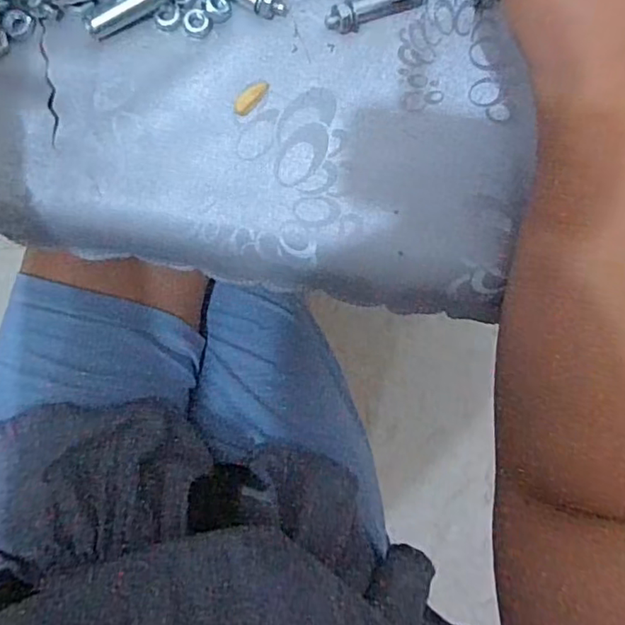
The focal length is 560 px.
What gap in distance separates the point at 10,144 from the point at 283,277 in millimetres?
150

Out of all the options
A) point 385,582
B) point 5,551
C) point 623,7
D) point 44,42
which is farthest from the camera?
point 385,582

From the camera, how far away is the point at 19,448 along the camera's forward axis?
0.404 m

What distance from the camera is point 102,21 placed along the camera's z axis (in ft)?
0.835

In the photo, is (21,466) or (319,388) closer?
(21,466)

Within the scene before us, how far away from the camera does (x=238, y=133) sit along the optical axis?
272 millimetres

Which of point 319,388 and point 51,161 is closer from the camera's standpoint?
point 51,161

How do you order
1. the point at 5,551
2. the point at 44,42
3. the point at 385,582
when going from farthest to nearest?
1. the point at 385,582
2. the point at 5,551
3. the point at 44,42

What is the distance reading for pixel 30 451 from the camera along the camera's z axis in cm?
40.4

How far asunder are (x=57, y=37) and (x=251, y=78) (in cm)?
9.8

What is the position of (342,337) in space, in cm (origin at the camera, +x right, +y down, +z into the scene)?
(5.6, 4.1, 109.3)

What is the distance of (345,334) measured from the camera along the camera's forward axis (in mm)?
1091

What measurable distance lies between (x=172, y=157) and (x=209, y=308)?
252 mm

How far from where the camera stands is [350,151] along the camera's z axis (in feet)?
0.918

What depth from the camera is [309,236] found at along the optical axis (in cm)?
28.2

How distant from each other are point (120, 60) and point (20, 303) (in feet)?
0.724

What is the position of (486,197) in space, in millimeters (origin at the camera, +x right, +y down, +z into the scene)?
(90, -61, 290)

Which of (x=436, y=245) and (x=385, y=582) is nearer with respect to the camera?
(x=436, y=245)

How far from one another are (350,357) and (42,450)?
740 mm

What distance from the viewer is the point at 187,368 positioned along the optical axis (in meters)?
0.465

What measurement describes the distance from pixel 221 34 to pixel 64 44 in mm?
78

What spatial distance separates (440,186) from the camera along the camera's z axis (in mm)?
288

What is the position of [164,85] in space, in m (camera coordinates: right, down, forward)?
(-0.075, -0.115, 0.267)
